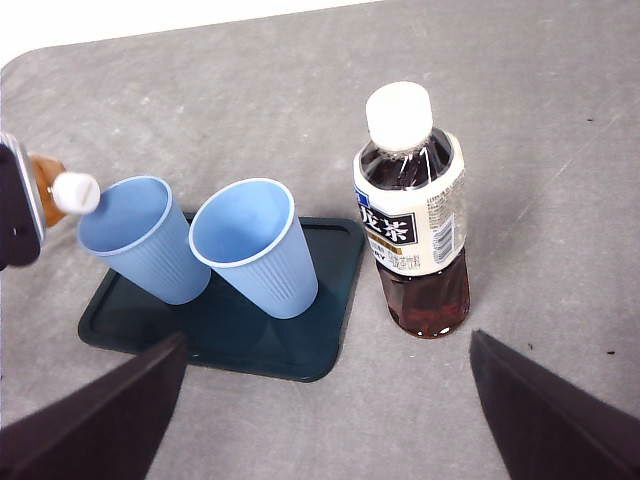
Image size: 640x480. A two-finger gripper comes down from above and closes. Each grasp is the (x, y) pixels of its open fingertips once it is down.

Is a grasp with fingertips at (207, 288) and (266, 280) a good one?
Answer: No

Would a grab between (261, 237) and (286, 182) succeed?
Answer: Yes

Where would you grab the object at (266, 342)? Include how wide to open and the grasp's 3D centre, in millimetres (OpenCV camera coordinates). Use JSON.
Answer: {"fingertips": [[201, 266], [312, 246]], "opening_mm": 90, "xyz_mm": [-55, 14, 346]}

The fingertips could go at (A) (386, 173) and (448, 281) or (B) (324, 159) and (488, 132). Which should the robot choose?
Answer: B

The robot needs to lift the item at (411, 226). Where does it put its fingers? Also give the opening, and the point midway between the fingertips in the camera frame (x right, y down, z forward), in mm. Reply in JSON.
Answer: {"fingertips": [[331, 166], [482, 138]], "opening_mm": 78, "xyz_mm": [40, -45, 235]}

